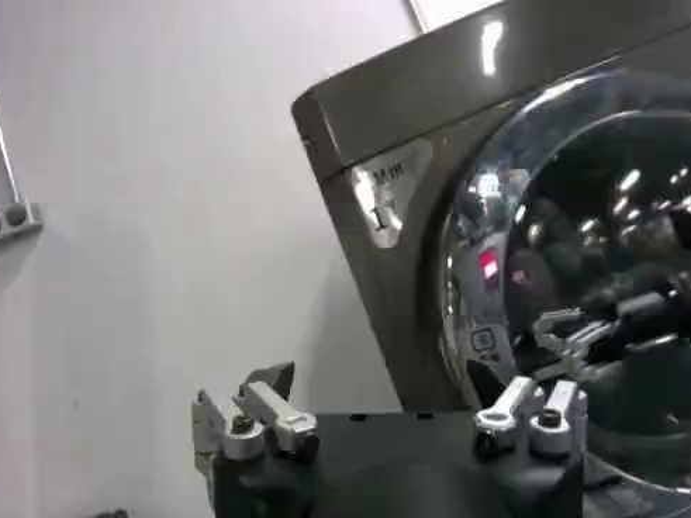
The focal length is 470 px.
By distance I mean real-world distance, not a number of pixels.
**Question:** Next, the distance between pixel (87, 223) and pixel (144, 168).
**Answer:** approx. 0.26 meters

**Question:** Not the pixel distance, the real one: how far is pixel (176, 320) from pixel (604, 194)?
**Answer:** approx. 1.27 meters

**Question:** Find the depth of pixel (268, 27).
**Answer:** approx. 1.57 meters

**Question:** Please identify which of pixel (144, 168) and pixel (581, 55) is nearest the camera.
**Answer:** pixel (581, 55)

